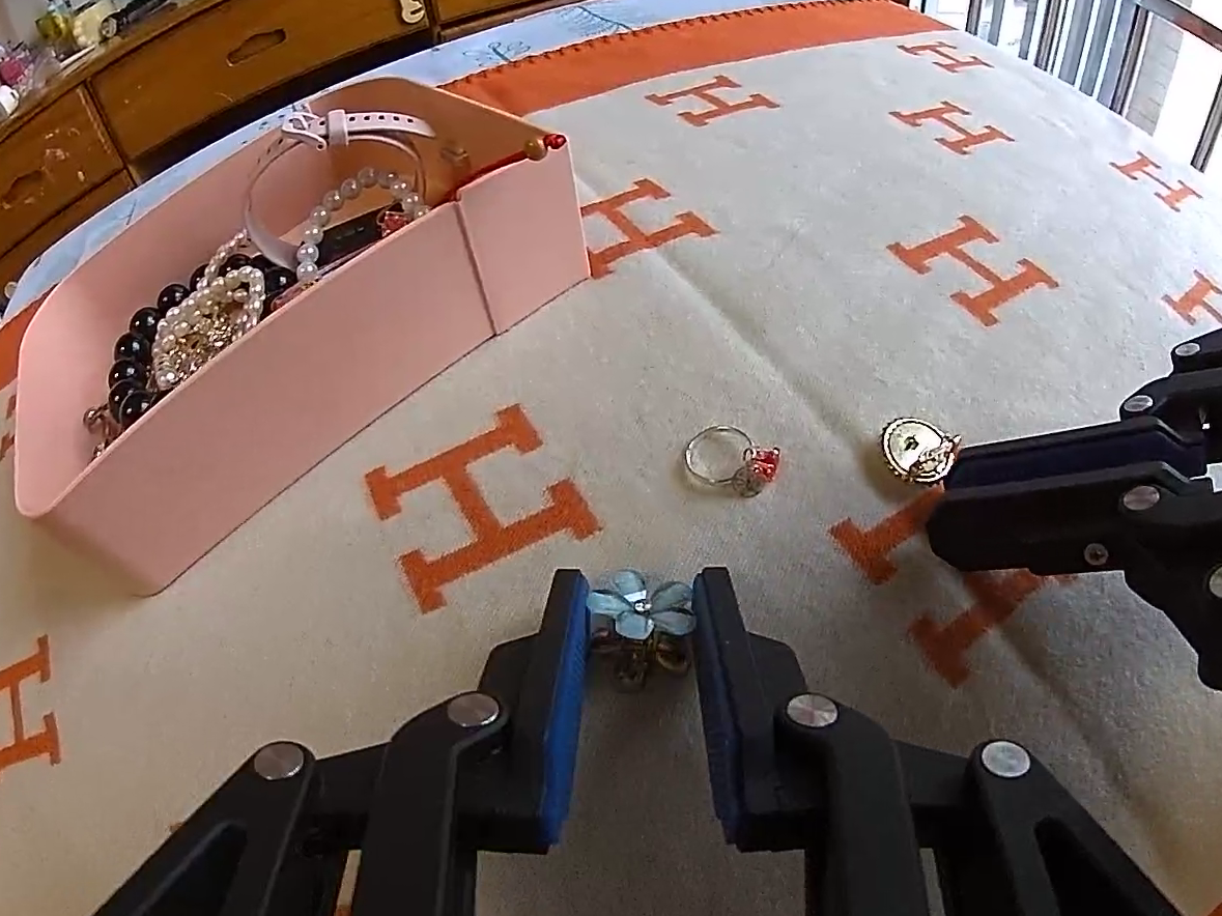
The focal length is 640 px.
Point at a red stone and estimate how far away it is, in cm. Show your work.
Location: (730, 459)
Edges: (683, 446), (777, 474)
Span in the image = sqrt((777 - 683)^2 + (474 - 446)^2) = 98 px
True span ≈ 2.3 cm
Depth = focal length * true span / span in the image = 640 * 2.3 / 98 = 15.0 cm
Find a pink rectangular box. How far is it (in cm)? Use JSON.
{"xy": [303, 393], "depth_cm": 14.4}
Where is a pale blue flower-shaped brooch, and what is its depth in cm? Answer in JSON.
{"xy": [642, 604], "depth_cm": 12.0}
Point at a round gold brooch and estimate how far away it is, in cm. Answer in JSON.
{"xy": [914, 450], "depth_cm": 14.3}
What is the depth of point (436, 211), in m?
0.143
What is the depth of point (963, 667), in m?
0.114
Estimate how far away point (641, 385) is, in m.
0.166
